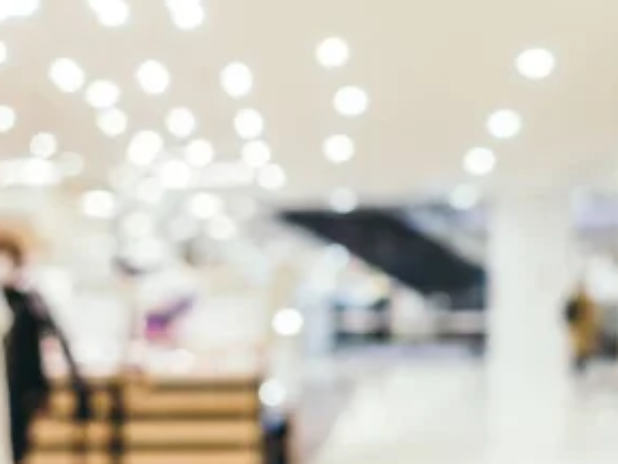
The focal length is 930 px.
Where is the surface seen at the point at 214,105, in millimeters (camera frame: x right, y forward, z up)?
(-915, 9279, 1233)

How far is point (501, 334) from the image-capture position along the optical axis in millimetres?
16560

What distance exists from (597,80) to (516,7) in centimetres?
232

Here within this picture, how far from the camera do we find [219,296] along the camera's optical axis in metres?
6.75

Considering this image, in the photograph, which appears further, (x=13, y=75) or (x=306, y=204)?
(x=306, y=204)

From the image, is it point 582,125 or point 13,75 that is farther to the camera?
point 582,125

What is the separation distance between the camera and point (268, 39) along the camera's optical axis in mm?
6944

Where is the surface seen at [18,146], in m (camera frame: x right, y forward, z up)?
(-3.45, 11.38, 1.01)

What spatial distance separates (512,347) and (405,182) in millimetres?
4018

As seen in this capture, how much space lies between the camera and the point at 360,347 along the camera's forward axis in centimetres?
2237

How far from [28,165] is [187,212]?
6.13m

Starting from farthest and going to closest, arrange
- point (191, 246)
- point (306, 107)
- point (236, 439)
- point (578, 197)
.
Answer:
point (191, 246) → point (578, 197) → point (306, 107) → point (236, 439)

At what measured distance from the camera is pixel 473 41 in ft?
22.6

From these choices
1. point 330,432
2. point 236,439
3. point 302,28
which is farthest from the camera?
point 330,432

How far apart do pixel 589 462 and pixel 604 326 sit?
12.6 metres

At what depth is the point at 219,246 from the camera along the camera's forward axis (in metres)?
21.8

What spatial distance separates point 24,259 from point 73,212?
10.7 m

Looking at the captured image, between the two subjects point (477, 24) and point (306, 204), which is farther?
point (306, 204)

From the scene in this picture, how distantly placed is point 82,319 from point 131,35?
2057mm

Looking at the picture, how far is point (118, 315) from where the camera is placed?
20.4ft

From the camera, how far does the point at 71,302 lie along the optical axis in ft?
21.2

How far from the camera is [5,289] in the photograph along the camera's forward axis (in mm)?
3142

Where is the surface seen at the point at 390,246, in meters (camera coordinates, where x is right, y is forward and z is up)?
(1.88, 21.30, -0.35)
